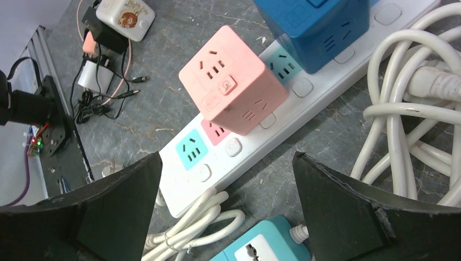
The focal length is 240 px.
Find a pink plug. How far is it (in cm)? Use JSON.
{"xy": [234, 88], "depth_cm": 16.8}
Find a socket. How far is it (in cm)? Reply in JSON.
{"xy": [314, 89], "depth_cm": 19.9}
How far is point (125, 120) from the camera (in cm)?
36.7
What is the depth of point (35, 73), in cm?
56.4
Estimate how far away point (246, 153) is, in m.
0.220
